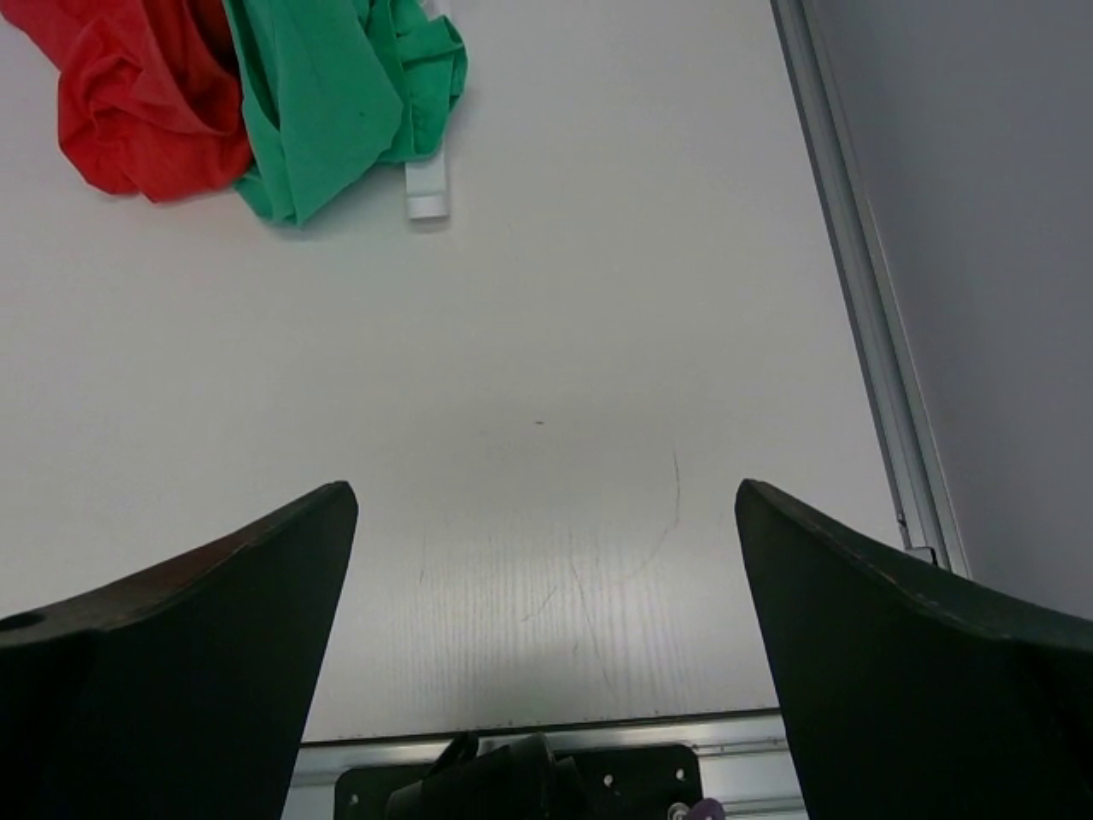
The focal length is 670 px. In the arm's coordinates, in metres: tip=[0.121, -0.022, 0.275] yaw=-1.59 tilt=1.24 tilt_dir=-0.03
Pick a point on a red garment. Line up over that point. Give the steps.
Red garment: at (149, 98)
Going straight down, the gripper lands at: (543, 605)
Error right in the image: about -0.251 m
Error up in the image: about 0.305 m
Image right, in the arm's axes = (cos(yaw), sin(yaw)) = (cos(-1.59), sin(-1.59)) = (-0.019, -1.000)
Image up, in the arm's axes = (-sin(yaw), cos(yaw)) = (1.000, -0.019)
Move = error right * image right + error up * image up = -0.251 * (-0.019, -1.000) + 0.305 * (1.000, -0.019) = (0.310, 0.245) m
New position = tip + move = (0.121, -0.022) + (0.310, 0.245) = (0.431, 0.223) m
Length of the move = sqrt(0.310^2 + 0.245^2) = 0.395 m
Lined up before the move (within 0.02 m)? 0.395 >= 0.02, so no
